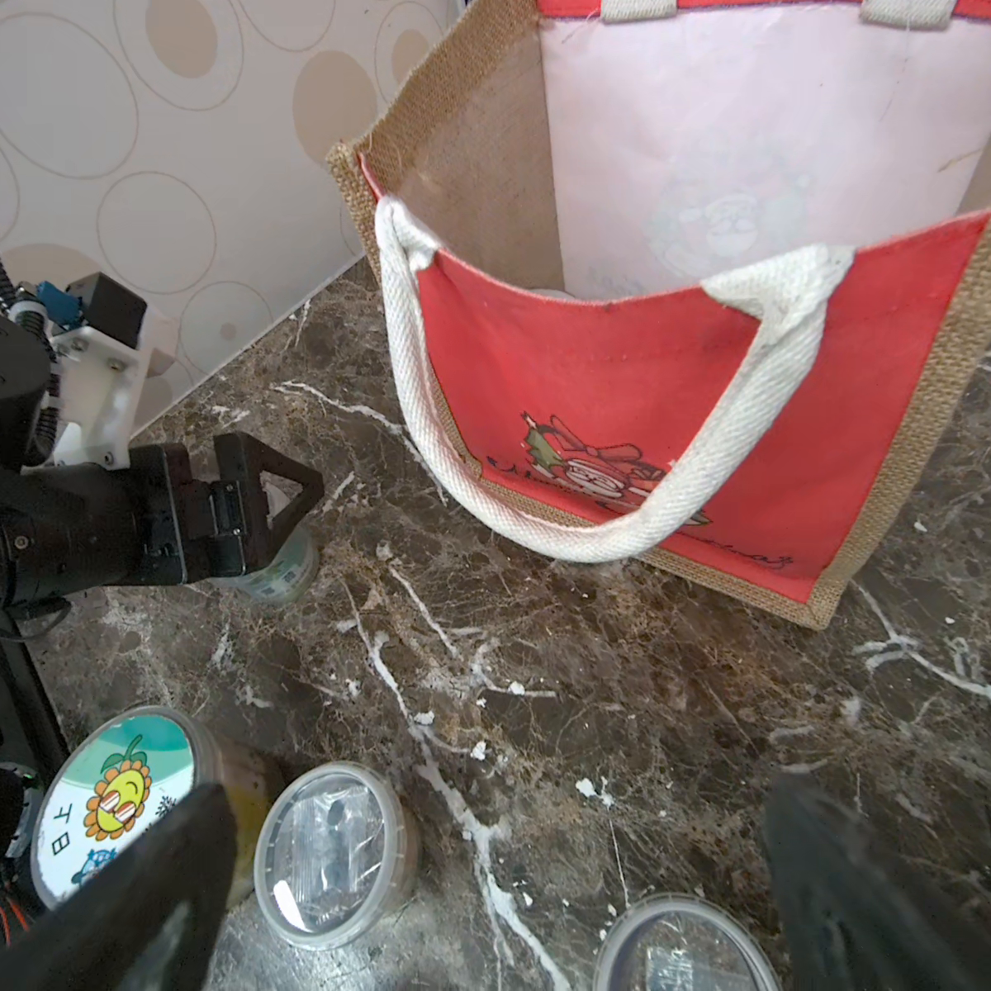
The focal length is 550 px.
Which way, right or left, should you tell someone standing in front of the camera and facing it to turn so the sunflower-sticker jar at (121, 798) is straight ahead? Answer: right
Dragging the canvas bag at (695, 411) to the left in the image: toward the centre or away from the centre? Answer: toward the centre
